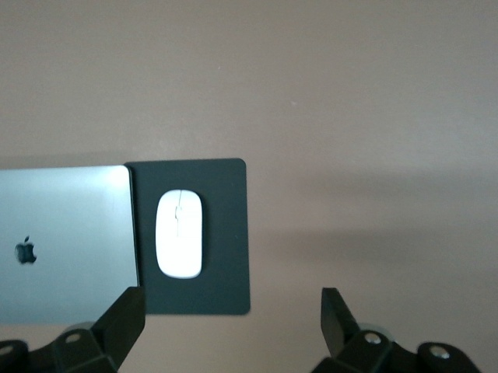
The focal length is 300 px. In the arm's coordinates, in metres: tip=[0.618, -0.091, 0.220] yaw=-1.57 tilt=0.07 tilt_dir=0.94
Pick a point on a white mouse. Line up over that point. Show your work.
White mouse: at (179, 217)
Spot straight below the gripper: (254, 230)
Gap right in the image ~ -0.093 m
Gap up in the image ~ 0.018 m
Image right, in the arm's axes = (cos(yaw), sin(yaw)) = (cos(-1.57), sin(-1.57)) = (0.001, -1.000)
Image up, in the arm's axes = (-sin(yaw), cos(yaw)) = (1.000, 0.001)
Move = gap right * image right + gap up * image up = -0.093 * (0.001, -1.000) + 0.018 * (1.000, 0.001) = (0.018, 0.093) m
Goal = tip + move = (0.618, -0.091) + (0.018, 0.093) = (0.636, 0.002) m
Length of the move = sqrt(0.018**2 + 0.093**2) = 0.095 m
Lined up to begin with (within 0.02 m)? 0.095 >= 0.02, so no
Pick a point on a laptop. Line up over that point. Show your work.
Laptop: at (68, 262)
Spot straight below the gripper: (254, 230)
Gap right in the image ~ -0.247 m
Gap up in the image ~ -0.041 m
Image right, in the arm's axes = (cos(yaw), sin(yaw)) = (cos(-1.57), sin(-1.57)) = (0.001, -1.000)
Image up, in the arm's axes = (-sin(yaw), cos(yaw)) = (1.000, 0.001)
Move = gap right * image right + gap up * image up = -0.247 * (0.001, -1.000) + (-0.041) * (1.000, 0.001) = (-0.041, 0.247) m
Goal = tip + move = (0.618, -0.091) + (-0.041, 0.247) = (0.577, 0.156) m
Length of the move = sqrt((-0.041)**2 + 0.247**2) = 0.250 m
Lined up to begin with (within 0.02 m)? 0.250 >= 0.02, so no
